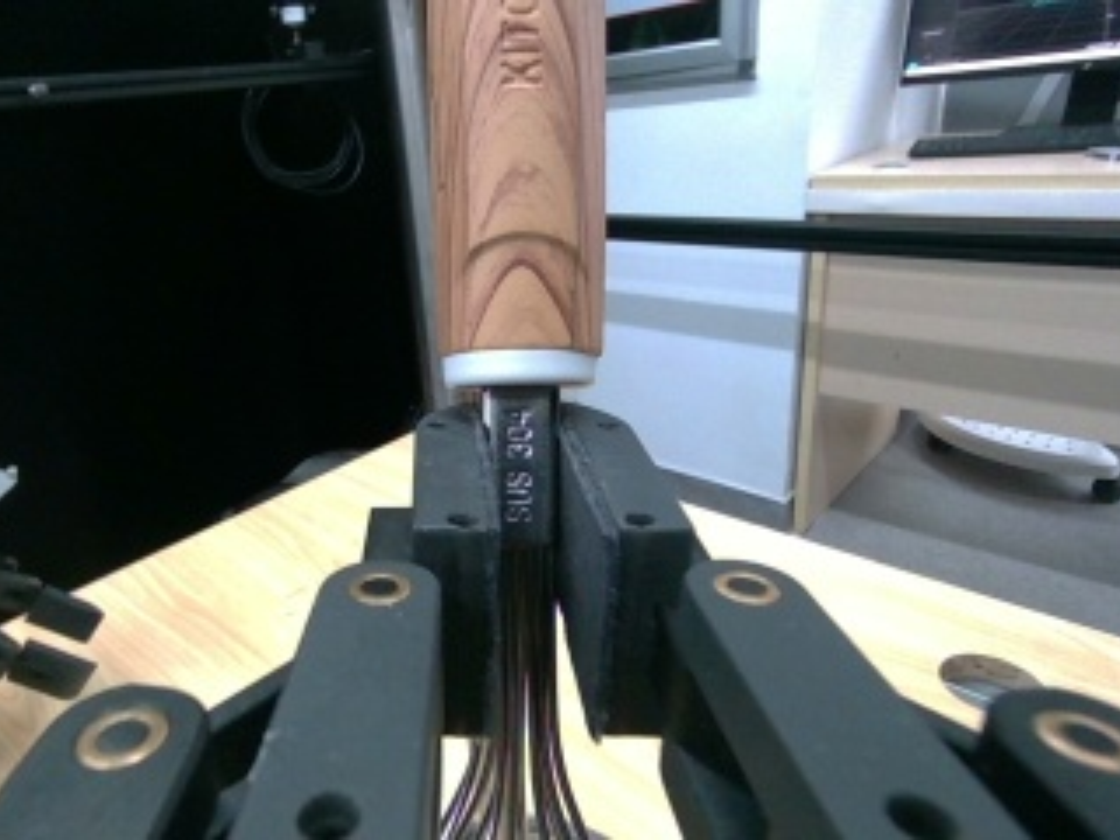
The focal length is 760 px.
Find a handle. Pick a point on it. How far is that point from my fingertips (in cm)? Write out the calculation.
Where the fingertips would meet: pixel (509, 464), depth: about 11.2 cm
Handle: pixel (516, 50), depth: about 10.1 cm
Ahead = object depth - fingertip depth = 10.1 - 11.2 = -1.1 cm
Right of the fingertips: about 0.0 cm
Down from the fingertips: about -5.6 cm
Total distance = sqrt(ahead^2 + right^2 + down^2) = sqrt((-1.1)^2 + 0.0^2 + (-5.6)^2) = 5.7 cm
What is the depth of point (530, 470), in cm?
9.8
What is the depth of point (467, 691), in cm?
8.2
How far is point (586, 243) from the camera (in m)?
0.11
